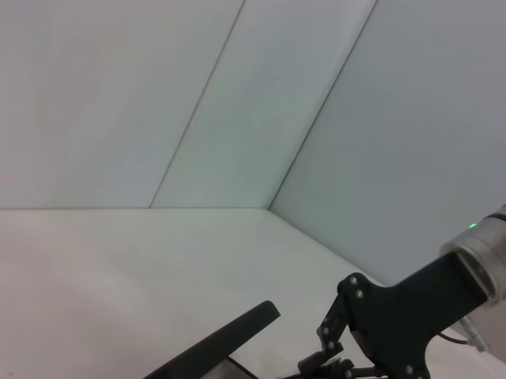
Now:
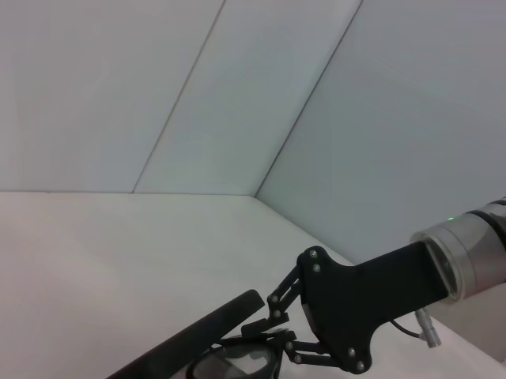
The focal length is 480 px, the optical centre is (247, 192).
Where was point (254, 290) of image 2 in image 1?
[269, 302]
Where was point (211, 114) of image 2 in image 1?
[224, 129]
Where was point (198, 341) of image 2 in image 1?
[220, 349]
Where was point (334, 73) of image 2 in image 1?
[344, 86]
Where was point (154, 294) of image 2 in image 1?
[174, 306]
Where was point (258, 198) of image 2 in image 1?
[272, 211]
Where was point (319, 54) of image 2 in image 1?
[328, 69]
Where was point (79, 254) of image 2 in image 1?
[101, 268]
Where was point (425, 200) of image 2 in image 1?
[438, 209]
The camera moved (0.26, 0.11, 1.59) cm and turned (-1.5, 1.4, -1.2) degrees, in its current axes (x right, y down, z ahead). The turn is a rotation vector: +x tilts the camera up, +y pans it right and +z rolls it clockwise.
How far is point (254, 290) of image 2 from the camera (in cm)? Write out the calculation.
Same point in image 1: (269, 302)
Lens distortion: small
Without the rotation = (269, 302) rotated by (1.5, -1.4, 1.2) degrees = (255, 289)
Disparity in x = 255 − 254 = 1 px, too small to triangulate
Depth ≈ 37.1 cm
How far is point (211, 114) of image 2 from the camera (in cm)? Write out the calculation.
Same point in image 1: (224, 129)
Lens distortion: small
Without the rotation = (224, 129) rotated by (1.5, -1.4, 1.2) degrees = (214, 115)
Disparity in x = 214 − 211 = 3 px, too small to triangulate
Depth ≈ 71.6 cm
